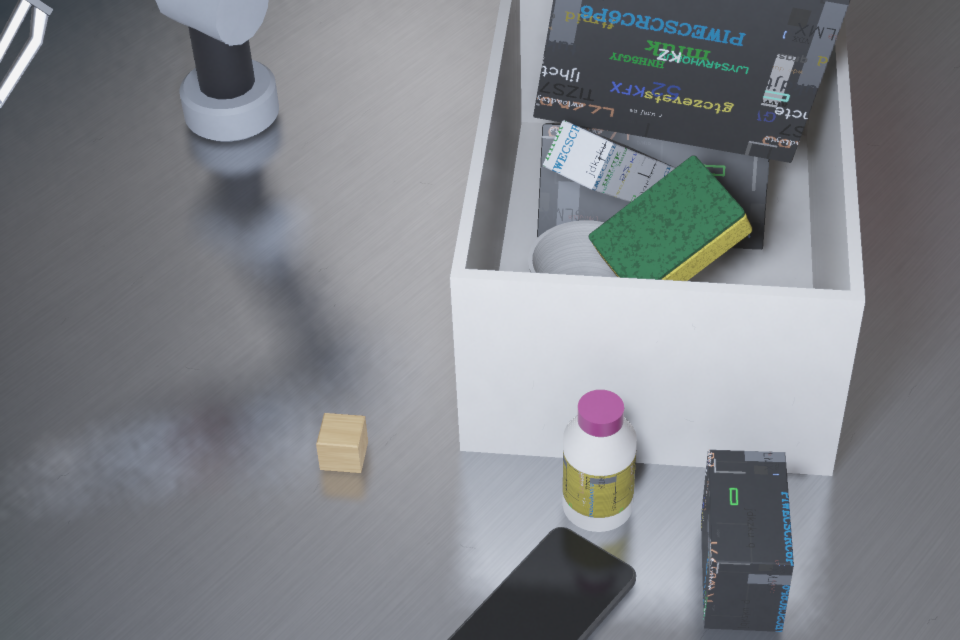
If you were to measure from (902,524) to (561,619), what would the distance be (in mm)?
245

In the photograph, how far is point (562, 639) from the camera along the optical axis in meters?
1.053

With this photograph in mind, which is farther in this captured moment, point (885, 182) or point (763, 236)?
point (885, 182)

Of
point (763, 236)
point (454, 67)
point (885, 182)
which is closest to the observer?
point (763, 236)

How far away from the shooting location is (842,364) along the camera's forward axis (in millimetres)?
1072

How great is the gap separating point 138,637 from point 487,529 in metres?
0.241

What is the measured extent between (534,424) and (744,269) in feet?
0.822

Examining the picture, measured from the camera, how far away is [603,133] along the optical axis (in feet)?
4.196

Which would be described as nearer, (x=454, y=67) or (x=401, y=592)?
(x=401, y=592)

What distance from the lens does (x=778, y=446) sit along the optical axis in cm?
113.6

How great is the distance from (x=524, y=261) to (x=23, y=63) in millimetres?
406

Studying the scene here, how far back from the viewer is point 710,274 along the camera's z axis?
4.241 ft

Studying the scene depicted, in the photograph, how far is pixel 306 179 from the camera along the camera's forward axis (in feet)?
4.569

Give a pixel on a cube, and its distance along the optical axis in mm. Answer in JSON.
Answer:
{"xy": [342, 442], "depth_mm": 1147}

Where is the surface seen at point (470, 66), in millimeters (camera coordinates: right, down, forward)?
(-9, -229, 1497)

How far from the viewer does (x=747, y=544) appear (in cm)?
102.2

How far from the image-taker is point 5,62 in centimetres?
152.3

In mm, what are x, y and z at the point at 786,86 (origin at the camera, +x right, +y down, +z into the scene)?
(214, -163, 1158)

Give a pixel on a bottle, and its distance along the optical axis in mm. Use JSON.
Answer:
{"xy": [599, 463], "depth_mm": 1073}
